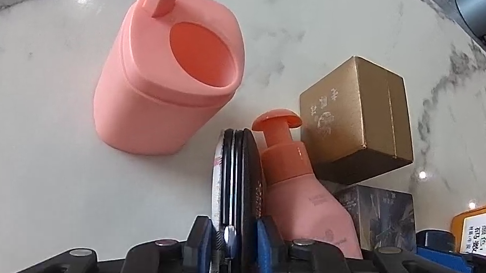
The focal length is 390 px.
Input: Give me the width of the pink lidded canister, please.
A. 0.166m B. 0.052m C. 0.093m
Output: B
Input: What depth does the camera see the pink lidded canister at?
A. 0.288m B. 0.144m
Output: B
